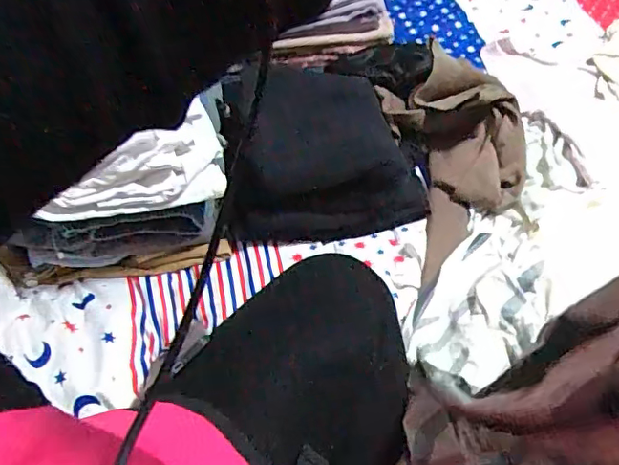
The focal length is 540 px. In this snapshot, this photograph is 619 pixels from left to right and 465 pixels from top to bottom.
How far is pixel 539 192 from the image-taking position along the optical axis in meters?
0.789

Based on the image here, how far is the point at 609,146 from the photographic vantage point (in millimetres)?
944

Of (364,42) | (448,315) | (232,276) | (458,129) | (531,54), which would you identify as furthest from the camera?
(531,54)

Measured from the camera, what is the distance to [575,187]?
0.770 meters

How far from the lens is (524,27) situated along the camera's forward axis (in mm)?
1197

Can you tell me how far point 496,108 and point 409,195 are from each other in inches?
8.52

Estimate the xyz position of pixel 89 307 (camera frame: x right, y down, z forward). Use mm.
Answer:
(-283, 96, 699)

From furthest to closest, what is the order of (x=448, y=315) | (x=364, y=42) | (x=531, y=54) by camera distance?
(x=531, y=54) > (x=364, y=42) > (x=448, y=315)

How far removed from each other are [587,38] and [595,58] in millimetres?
98

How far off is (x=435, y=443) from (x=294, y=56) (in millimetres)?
715

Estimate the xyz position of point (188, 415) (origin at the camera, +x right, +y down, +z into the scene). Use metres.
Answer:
(-0.110, 0.167, 0.495)

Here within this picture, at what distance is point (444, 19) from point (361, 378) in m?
0.960

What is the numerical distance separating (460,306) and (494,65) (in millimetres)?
684

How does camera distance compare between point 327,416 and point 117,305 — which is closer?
point 327,416

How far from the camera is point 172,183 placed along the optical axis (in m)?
0.654

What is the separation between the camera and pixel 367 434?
0.530 m

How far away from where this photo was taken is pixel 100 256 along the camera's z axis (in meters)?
0.720

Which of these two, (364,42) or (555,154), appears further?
(364,42)

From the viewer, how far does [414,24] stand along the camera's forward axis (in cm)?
120.9

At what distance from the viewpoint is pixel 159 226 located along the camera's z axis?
2.286 ft

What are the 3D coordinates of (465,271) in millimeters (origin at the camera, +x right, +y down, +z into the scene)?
(206, 51, 717)

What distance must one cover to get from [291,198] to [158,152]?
19.5cm
